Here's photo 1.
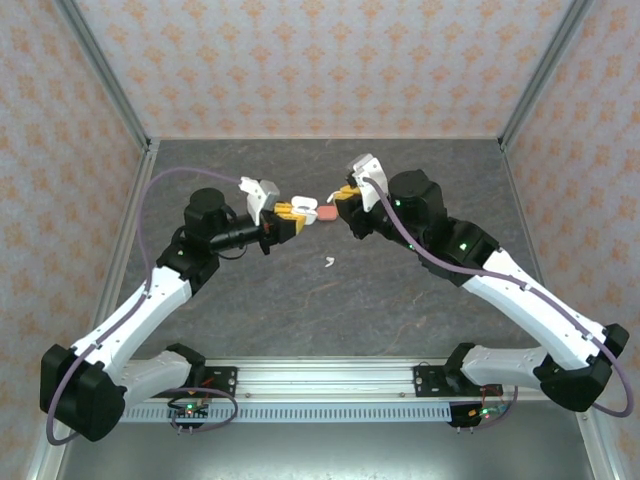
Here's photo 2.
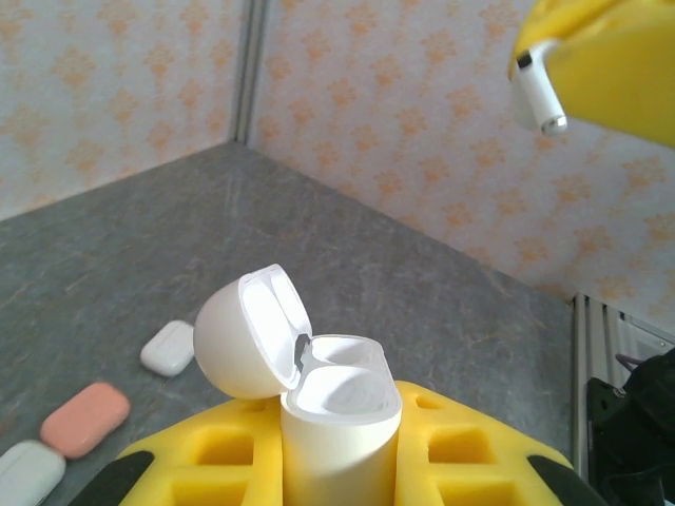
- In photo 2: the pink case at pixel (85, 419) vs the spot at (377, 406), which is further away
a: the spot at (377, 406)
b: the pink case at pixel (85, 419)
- b
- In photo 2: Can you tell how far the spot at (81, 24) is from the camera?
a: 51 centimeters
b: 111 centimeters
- a
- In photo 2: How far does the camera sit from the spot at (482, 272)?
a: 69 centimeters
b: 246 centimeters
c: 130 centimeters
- a
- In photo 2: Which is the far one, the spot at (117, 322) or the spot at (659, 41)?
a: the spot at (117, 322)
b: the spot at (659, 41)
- a
